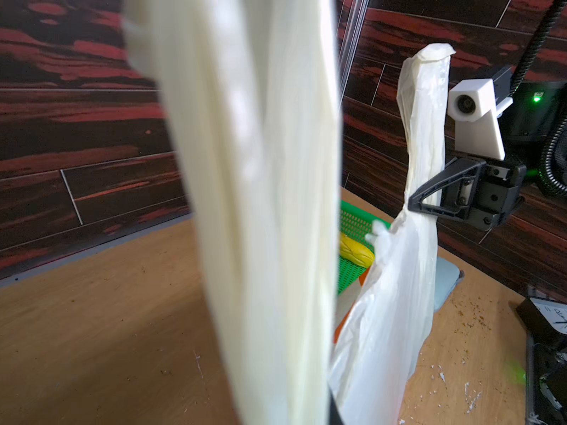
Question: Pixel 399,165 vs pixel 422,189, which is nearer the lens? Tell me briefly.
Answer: Pixel 422,189 is the nearer one.

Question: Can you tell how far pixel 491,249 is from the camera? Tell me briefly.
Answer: Around 62.9 cm.

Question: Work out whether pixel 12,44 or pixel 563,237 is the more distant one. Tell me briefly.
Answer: That would be pixel 563,237.

